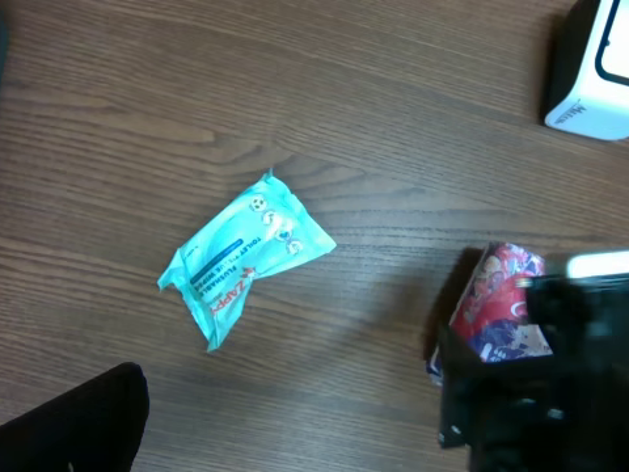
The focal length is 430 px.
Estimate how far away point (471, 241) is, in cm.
38.5
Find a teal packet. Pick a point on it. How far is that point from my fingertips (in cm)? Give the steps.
Where the fingertips would meet: at (357, 387), depth: about 9.5 cm
Teal packet: at (262, 236), depth: about 32.8 cm
Ahead = object depth - fingertip depth = 32.8 - 9.5 = 23.3 cm
Right of the fingertips: about -7.5 cm
Down from the fingertips: about -3.4 cm
Total distance = sqrt(ahead^2 + right^2 + down^2) = sqrt(23.3^2 + (-7.5)^2 + (-3.4)^2) = 24.7 cm
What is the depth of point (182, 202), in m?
0.346
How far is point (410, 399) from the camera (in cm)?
36.3
